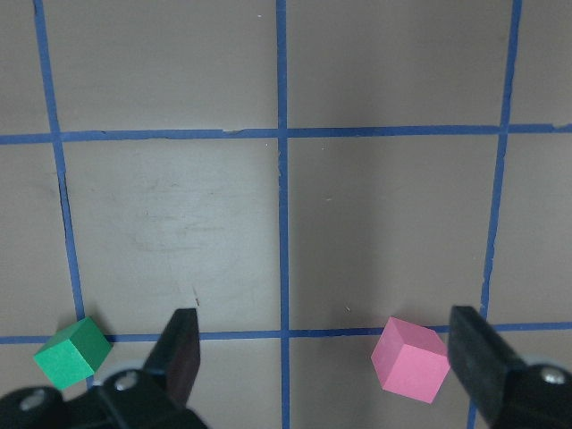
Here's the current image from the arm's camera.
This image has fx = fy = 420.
how far away is point [280, 79] from the camera in this shot
Give it in meters. Roughly is fine. Reply in plain English.
Answer:
It's 0.43 m away.
Camera-to-point [67, 35] range (meters)? Roughly is fine. Reply in plain English.
Answer:
It's about 0.41 m away.
From the camera, how far is point [218, 352] (meters)? Roughly is fine. Reply in plain English.
Answer:
Approximately 0.50 m.
